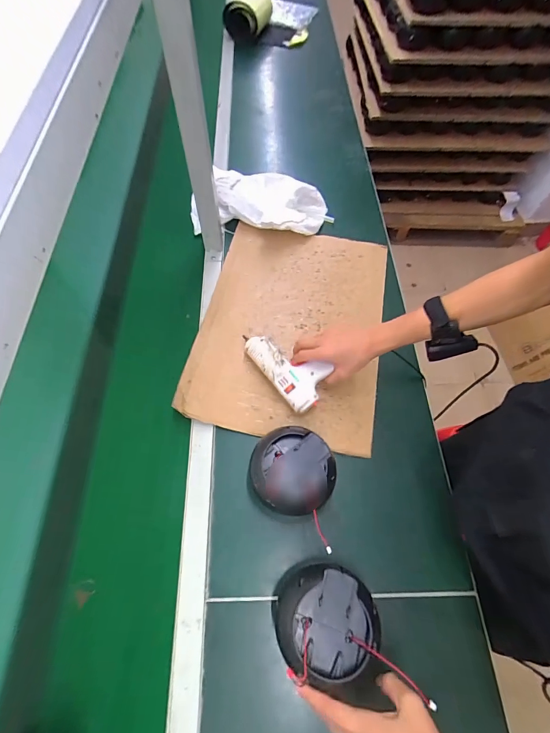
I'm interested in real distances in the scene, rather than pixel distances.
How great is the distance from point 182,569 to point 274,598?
0.469 ft

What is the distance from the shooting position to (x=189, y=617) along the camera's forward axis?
1.626ft

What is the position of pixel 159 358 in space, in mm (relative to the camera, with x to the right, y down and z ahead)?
(-364, -25, 1067)

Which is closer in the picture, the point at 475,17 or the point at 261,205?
the point at 261,205

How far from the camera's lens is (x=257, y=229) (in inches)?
31.59

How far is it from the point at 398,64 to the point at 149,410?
148.3cm

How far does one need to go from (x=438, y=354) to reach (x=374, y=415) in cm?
16.3

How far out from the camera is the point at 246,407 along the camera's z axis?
62.8 centimetres

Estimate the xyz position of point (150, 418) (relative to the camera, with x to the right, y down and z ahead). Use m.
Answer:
(-0.414, 0.172, 1.131)

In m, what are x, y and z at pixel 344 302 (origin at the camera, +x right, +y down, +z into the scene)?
(0.147, -0.139, 0.739)

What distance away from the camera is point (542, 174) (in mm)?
1504

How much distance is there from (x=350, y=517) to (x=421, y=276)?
1.49 m

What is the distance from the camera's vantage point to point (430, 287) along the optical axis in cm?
173.5

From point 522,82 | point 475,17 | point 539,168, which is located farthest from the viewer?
point 539,168

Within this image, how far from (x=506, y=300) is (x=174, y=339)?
858 mm

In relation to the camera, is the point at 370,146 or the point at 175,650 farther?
the point at 370,146

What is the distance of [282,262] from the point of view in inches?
30.82

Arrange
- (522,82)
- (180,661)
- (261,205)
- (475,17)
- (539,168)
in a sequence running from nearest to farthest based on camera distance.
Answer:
(180,661) < (261,205) < (475,17) < (522,82) < (539,168)

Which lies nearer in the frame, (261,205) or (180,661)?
(180,661)

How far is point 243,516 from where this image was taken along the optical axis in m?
0.57

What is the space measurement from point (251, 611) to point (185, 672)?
110 mm

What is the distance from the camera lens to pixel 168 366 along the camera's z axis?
1090 millimetres

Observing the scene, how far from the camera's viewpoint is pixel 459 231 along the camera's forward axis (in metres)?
1.72
